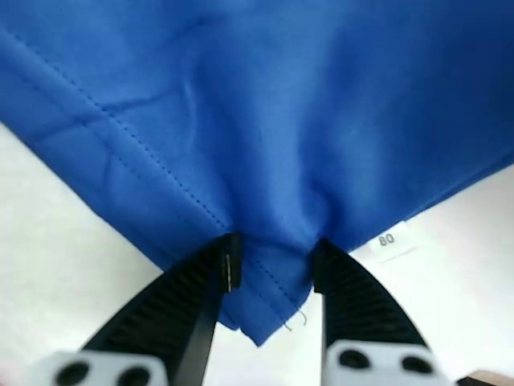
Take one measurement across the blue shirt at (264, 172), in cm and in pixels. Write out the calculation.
Physical span ≈ 13.8 cm
Edge pixels: (55, 172), (492, 172)
Span in pixels = 492 − 55 = 437 px
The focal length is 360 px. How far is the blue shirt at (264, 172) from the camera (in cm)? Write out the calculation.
Depth = focal length × physical span / span in pixels = 360 × 13.8 / 437 = 11.4 cm
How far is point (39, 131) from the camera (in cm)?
11.1
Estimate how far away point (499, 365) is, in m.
0.152
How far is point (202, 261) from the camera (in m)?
0.111
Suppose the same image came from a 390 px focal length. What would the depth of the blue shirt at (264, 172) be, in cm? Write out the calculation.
Depth = focal length × physical span / span in pixels = 390 × 13.8 / 437 = 12.3 cm
